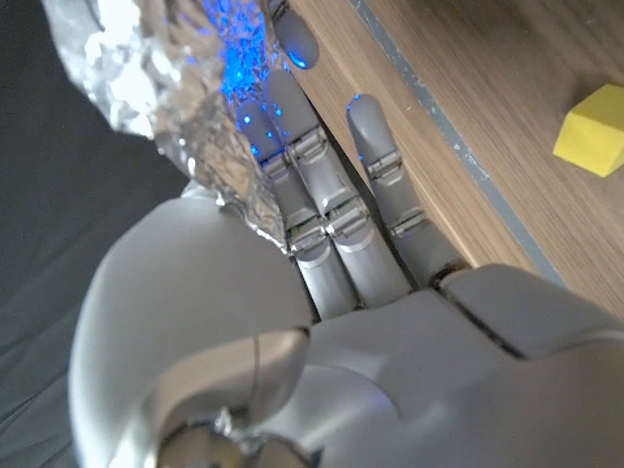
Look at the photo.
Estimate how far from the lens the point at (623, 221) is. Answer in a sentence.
The point at (623, 221) sits 18.0 centimeters from the camera.

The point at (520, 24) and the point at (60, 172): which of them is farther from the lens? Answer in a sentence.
Comparing the point at (60, 172) and the point at (520, 24), the more distant object is the point at (60, 172).

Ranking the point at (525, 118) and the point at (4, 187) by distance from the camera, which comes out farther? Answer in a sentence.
Between the point at (525, 118) and the point at (4, 187), the object deeper in the scene is the point at (4, 187).

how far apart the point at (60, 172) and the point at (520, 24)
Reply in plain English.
Straight-line distance, the point at (60, 172) to the point at (520, 24): 69.4 centimeters.

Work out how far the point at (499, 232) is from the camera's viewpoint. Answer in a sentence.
Relative to the camera, the point at (499, 232) sits at a depth of 28.3 centimeters.

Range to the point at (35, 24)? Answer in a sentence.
The camera sees the point at (35, 24) at a depth of 57.0 centimeters.

